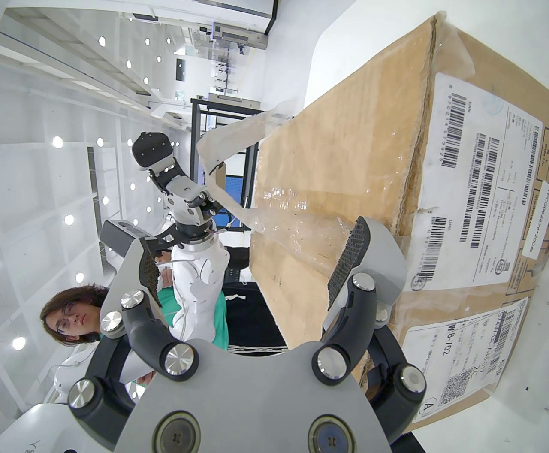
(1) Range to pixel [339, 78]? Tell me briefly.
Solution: 1.4 feet, roughly.
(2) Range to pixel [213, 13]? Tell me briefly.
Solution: 11.0 feet, roughly.
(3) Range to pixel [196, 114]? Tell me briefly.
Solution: 3.8 feet, roughly.
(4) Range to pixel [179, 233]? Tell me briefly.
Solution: 1.1 feet, roughly.
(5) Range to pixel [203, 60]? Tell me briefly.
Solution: 16.4 feet, roughly.
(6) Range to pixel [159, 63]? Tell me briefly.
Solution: 17.0 feet, roughly.
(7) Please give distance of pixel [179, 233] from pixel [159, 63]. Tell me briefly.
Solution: My estimate is 22.0 feet.
